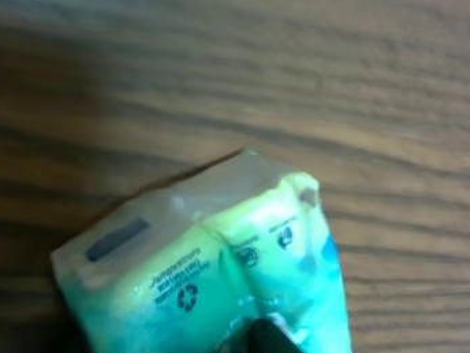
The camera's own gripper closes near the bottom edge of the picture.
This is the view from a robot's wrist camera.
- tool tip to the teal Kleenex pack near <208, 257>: 25 mm.
